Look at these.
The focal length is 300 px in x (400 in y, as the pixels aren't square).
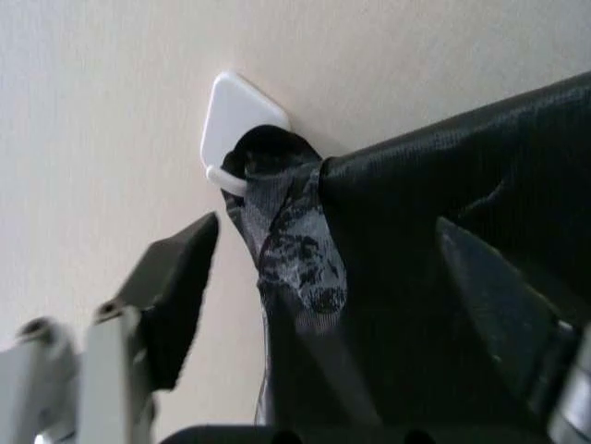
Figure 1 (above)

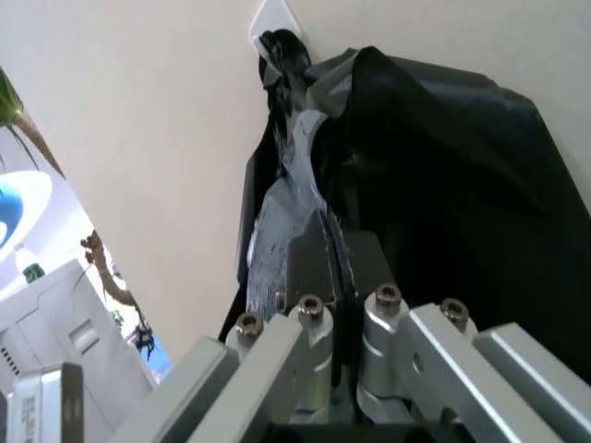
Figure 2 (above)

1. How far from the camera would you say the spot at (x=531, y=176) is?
19.0 cm
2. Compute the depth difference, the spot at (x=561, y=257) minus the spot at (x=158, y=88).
-23.1 cm
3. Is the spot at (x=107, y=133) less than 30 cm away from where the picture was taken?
No
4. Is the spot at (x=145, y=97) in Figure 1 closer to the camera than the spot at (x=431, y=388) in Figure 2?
No
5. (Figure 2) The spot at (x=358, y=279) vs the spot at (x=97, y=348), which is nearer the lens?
The spot at (x=358, y=279)
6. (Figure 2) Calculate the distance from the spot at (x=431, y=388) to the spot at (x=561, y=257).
18.7 cm
